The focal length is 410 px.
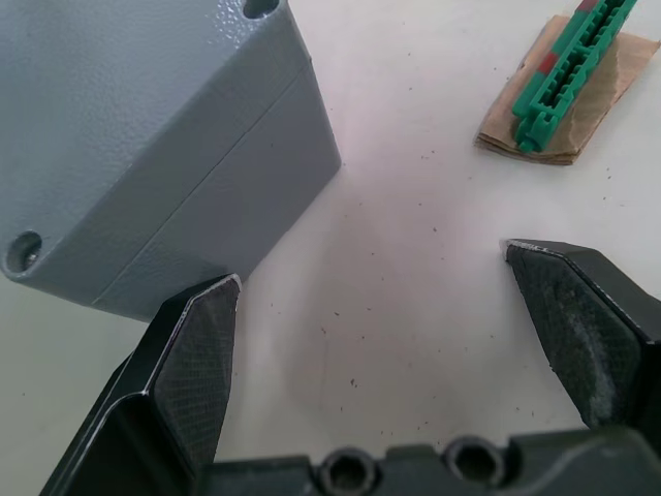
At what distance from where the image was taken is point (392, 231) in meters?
0.11

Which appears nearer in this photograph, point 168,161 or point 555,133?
point 168,161

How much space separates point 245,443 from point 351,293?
4.6 cm

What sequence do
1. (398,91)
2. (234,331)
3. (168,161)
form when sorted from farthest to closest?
(398,91) → (234,331) → (168,161)

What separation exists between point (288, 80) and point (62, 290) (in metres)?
0.06

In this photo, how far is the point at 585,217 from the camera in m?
0.11

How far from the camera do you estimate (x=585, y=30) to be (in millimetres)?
106

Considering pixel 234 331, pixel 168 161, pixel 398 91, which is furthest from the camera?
pixel 398 91

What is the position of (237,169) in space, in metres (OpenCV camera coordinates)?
(-0.019, -0.015, 0.081)

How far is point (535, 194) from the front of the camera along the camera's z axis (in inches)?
4.38

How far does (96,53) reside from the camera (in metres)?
0.07

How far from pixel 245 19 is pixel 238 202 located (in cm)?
3.6

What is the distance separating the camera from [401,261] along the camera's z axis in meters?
0.11

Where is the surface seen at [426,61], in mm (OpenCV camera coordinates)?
(32, -61, 132)

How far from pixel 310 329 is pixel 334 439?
0.090 feet

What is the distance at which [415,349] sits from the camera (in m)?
0.10

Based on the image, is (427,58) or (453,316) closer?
(453,316)

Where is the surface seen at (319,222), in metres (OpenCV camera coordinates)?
(-0.003, -0.007, 0.118)

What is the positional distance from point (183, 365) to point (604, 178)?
0.382ft

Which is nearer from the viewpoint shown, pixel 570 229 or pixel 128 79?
pixel 128 79

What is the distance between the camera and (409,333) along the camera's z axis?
0.10m

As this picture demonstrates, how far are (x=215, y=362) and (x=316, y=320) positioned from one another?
32 millimetres

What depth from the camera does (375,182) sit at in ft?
0.39
